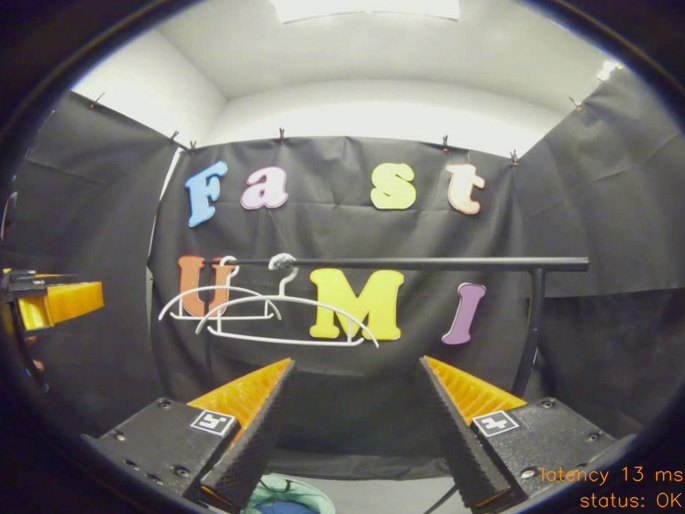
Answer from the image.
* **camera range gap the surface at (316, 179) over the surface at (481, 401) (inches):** 37
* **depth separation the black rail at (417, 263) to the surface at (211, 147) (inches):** 31
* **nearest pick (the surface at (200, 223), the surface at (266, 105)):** surface at (200, 223)
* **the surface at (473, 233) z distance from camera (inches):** 37
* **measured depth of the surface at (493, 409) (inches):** 3
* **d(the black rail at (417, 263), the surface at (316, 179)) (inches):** 33
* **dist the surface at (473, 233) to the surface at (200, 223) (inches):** 48
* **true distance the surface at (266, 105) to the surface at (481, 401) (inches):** 103
